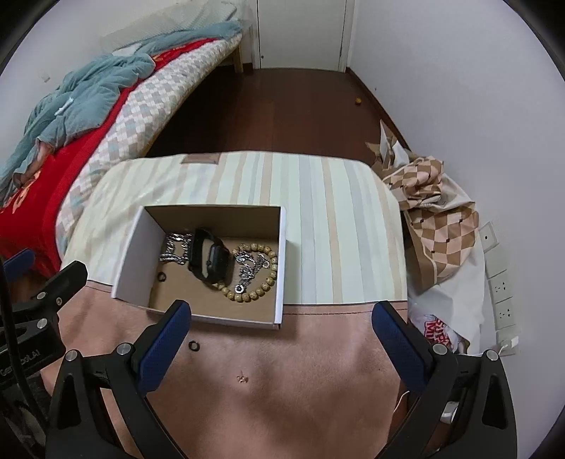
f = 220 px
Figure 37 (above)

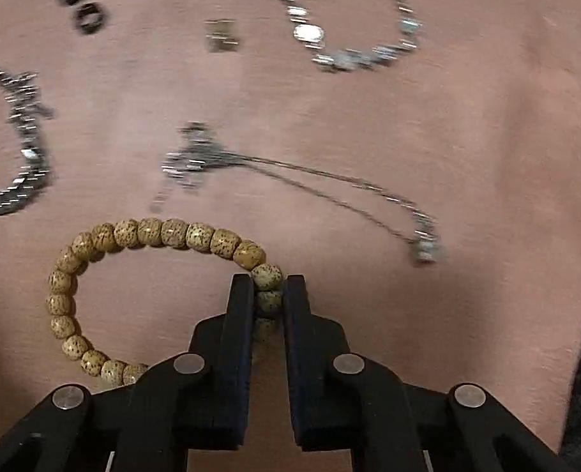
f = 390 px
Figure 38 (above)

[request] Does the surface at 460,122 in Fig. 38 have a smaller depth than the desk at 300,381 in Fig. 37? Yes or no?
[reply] yes
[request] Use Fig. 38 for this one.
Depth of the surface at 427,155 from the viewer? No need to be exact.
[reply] roughly 14 cm
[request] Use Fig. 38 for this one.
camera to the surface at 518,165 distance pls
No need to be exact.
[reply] roughly 14 cm
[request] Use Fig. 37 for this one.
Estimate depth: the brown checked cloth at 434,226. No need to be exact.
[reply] roughly 58 cm
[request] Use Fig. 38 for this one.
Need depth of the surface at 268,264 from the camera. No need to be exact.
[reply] roughly 13 cm
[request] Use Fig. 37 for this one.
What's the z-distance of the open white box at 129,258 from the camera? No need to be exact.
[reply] roughly 21 cm
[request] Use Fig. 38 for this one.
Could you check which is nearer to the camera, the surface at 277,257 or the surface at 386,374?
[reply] the surface at 386,374
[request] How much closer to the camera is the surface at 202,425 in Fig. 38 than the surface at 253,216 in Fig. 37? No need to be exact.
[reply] 18 cm
